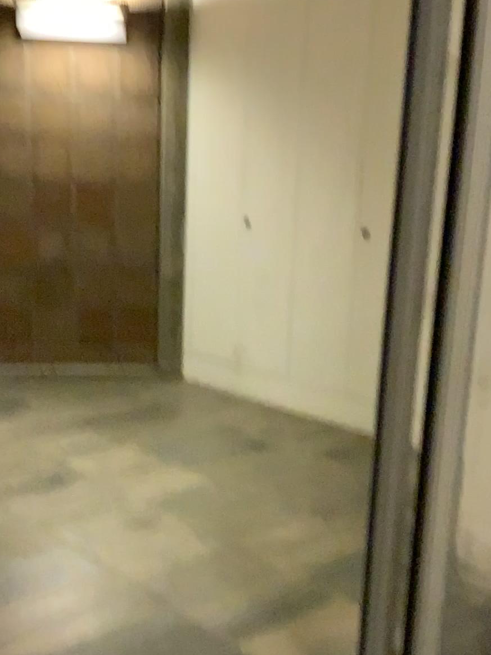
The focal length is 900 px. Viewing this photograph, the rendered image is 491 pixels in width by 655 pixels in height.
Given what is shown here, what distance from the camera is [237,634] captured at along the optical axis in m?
2.56

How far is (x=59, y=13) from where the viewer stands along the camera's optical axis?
490 cm

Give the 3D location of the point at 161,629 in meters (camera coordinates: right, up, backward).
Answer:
(-0.24, -0.88, -2.56)

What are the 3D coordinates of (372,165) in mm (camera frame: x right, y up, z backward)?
(613, 782, -4431)

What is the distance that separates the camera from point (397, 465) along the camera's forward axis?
202cm

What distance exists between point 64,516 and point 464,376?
75.9 inches

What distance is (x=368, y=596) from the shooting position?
7.05 ft

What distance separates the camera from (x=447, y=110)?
1900 millimetres

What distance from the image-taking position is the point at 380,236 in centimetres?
443

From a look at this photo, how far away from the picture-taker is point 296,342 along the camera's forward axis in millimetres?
4978

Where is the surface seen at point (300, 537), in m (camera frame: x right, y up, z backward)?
(0.20, -0.77, -3.28)

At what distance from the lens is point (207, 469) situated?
396 centimetres

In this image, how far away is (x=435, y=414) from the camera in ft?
6.45
